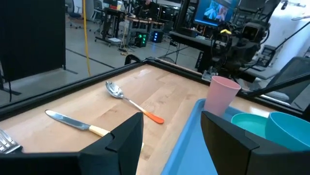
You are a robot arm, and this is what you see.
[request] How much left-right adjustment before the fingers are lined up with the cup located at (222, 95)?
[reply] 16.8 centimeters to the right
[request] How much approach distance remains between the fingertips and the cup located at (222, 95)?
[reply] roughly 29.7 centimeters
